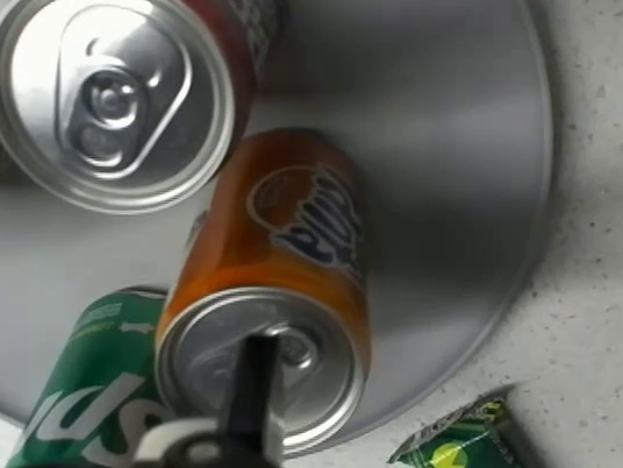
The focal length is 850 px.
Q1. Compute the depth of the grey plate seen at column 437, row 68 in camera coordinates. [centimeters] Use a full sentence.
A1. The grey plate seen at column 437, row 68 has a depth from the camera of 28.3 cm.

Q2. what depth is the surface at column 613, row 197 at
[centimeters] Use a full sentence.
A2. In camera coordinates, the surface at column 613, row 197 has a depth of 30.4 cm.

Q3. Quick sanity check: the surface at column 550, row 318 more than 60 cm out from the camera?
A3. No.

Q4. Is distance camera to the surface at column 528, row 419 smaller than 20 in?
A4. Yes.

